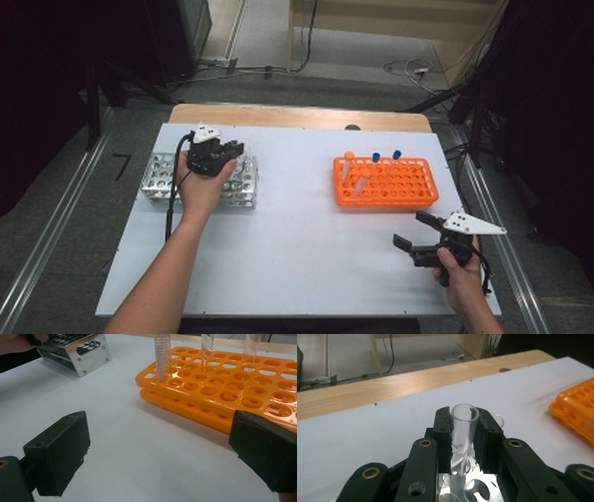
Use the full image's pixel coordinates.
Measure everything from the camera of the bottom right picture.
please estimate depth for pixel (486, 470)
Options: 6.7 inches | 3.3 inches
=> 3.3 inches
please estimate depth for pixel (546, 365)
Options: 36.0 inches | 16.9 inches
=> 16.9 inches
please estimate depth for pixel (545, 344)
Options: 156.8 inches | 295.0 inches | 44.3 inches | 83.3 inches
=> 44.3 inches
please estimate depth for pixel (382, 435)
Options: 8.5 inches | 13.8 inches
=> 8.5 inches
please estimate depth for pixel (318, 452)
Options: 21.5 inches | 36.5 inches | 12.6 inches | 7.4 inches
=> 7.4 inches
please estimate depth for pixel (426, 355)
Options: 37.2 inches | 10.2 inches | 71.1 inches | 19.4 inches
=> 71.1 inches
